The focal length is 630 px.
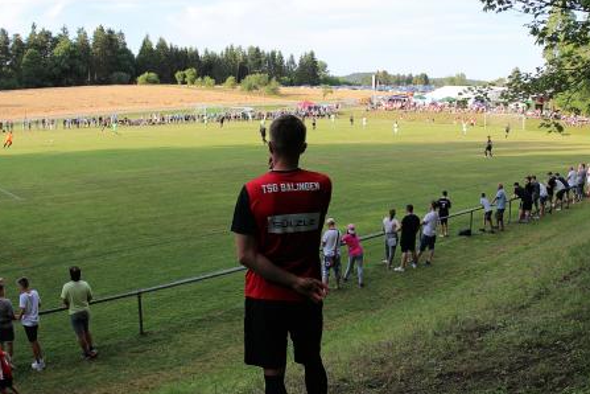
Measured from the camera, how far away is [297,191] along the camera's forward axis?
12.8ft

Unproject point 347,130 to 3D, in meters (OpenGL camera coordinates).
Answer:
(5.82, 7.34, -69.14)

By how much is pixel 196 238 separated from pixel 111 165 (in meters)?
20.3

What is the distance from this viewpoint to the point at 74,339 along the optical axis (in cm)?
1164

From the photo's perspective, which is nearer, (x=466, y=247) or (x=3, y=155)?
(x=466, y=247)

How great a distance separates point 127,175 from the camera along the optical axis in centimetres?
3344

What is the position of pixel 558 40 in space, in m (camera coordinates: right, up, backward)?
(4.61, 2.73, -10.90)

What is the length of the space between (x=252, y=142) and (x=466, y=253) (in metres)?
38.2

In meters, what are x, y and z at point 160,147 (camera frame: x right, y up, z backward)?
(-10.60, 3.90, -49.63)

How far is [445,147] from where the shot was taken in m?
49.1

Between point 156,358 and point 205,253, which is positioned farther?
point 205,253

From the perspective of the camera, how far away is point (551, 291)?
896 centimetres

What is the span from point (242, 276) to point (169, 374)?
218 inches

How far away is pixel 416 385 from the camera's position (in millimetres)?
5475

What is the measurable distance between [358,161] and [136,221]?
1951 cm

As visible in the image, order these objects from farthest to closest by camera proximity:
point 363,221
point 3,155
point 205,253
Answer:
point 3,155 → point 363,221 → point 205,253

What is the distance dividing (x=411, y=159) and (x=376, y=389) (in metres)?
35.6

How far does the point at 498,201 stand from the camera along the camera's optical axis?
20145mm

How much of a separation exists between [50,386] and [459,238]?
43.2 feet

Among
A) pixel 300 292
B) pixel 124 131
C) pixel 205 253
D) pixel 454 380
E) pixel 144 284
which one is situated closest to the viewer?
pixel 300 292

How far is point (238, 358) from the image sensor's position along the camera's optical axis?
10216 mm

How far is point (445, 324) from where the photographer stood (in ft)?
25.4

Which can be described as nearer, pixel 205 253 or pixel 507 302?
pixel 507 302
